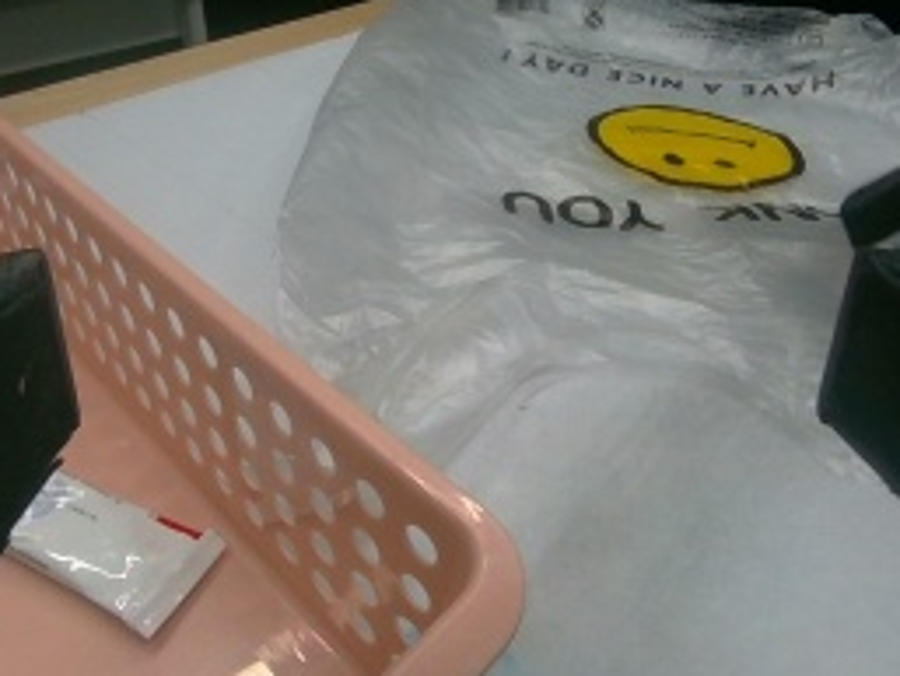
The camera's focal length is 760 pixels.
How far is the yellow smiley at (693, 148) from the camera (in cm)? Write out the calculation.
Actual size ≈ 11.9 cm
Edges: (588, 131), (803, 166)
Size in the image = √((803 − 588)² + (166 − 131)²) = 218 px
Depth = focal length × actual size / size in the image = 760 × 11.9 / 218 = 41.5 cm
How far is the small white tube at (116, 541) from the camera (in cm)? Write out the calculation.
Actual size ≈ 2.6 cm
Edges: (83, 595), (137, 509)
Size in the image = √((137 − 83)² + (595 − 509)²) = 102 px
Depth = focal length × actual size / size in the image = 760 × 2.6 / 102 = 19.4 cm
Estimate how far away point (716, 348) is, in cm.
29.7
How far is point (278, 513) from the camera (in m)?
0.20
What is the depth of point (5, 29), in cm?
153.3
